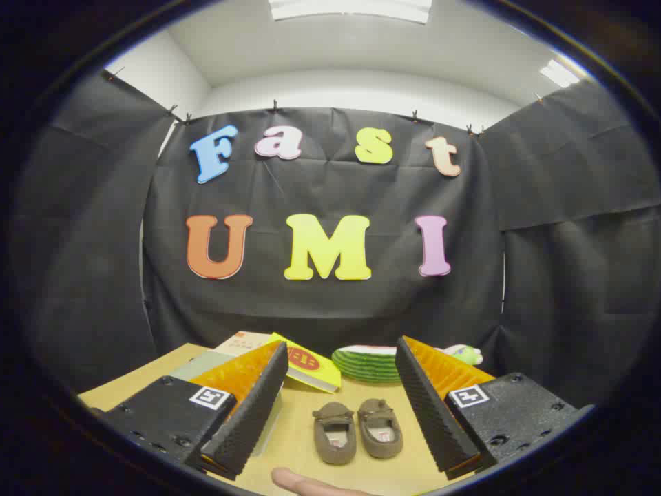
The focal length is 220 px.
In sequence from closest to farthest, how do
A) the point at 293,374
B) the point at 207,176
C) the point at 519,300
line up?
the point at 293,374, the point at 519,300, the point at 207,176

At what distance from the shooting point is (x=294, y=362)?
1.839 feet

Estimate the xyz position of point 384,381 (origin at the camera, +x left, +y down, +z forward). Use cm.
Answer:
(-15.3, 44.8, 52.2)

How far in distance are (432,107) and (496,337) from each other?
1.635 metres

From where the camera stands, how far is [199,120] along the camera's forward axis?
0.990 metres

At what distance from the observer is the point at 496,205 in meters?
0.929

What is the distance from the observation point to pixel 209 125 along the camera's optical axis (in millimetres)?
984

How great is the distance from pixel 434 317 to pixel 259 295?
2.546 ft

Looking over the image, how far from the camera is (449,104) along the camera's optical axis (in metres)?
1.040

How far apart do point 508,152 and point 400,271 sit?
0.986 meters

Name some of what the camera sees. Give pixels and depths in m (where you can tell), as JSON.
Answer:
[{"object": "black cloth wall", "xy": [334, 303], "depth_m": 0.879}, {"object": "yellow book", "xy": [306, 368], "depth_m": 0.558}, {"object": "tan booklet", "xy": [243, 343], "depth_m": 0.641}, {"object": "light wooden table", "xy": [120, 393]}]

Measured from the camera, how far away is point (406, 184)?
3.164 feet

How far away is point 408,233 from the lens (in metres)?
0.933

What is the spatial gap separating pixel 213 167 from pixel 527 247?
1.614 metres

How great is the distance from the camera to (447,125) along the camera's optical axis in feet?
3.323

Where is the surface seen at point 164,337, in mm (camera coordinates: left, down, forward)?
(868, 524, 797)

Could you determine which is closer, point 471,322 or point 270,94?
point 471,322
